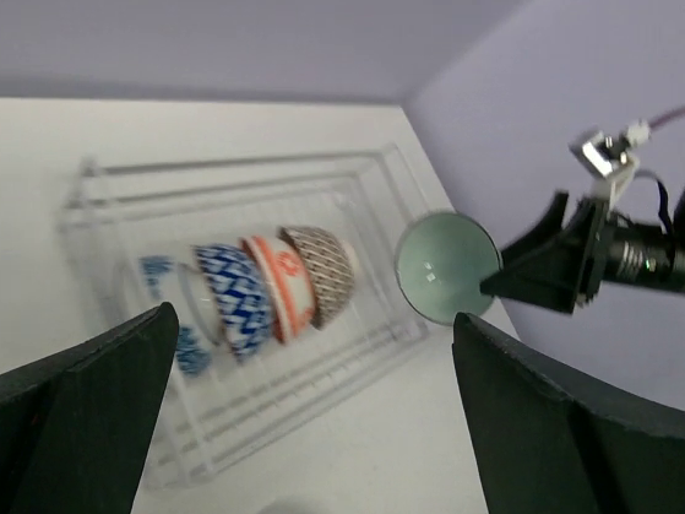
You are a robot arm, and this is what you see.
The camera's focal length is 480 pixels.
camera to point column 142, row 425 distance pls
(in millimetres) 122 millimetres
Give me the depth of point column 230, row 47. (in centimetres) 58 centimetres
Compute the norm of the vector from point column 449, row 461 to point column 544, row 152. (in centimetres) 55 centimetres
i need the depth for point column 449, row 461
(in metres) 0.67 metres
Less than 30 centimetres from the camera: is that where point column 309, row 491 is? no
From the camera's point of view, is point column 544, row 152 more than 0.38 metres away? yes
